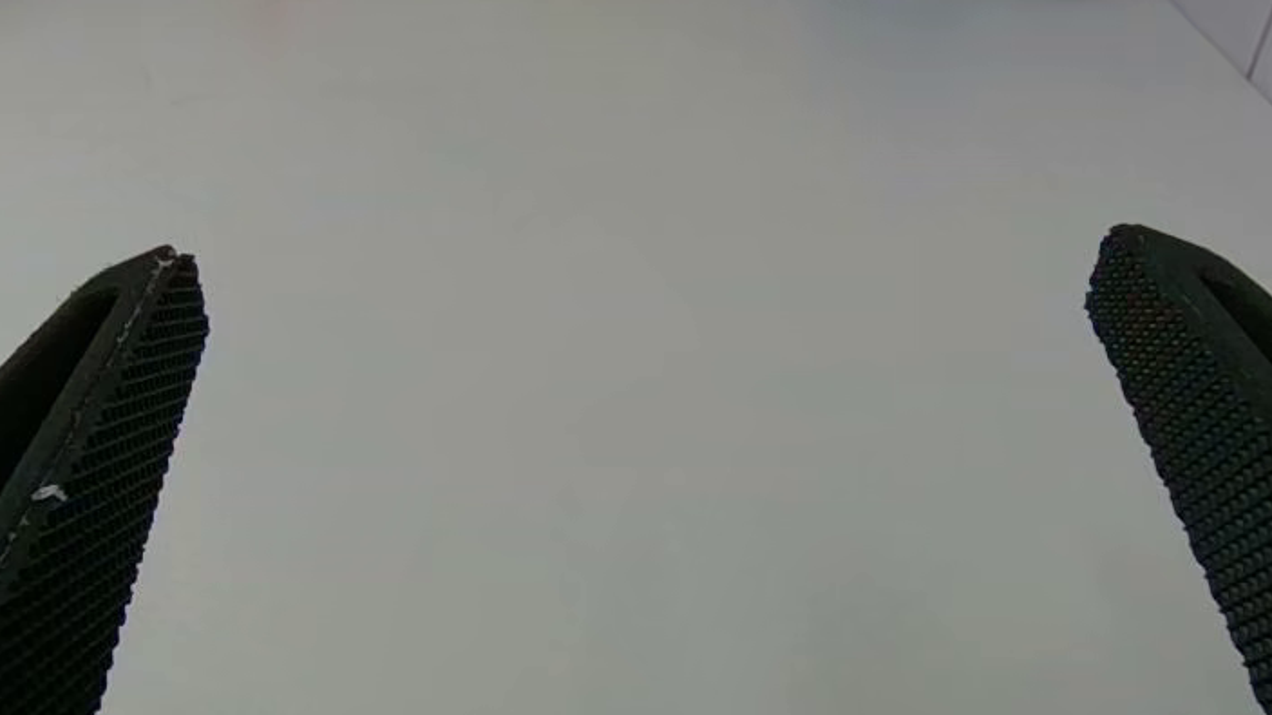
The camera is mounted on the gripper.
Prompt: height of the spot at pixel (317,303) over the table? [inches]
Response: 0.0

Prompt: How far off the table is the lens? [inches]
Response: 8.4

